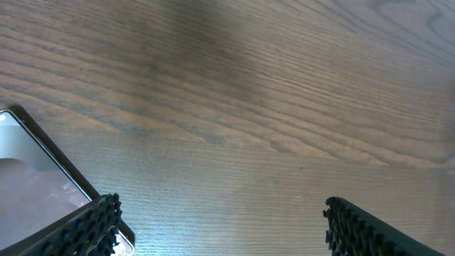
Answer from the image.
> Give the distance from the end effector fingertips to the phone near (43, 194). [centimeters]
roughly 18.5 centimeters
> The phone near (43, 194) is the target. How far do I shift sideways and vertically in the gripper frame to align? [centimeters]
15.6 centimeters to the left; 6.2 centimeters down
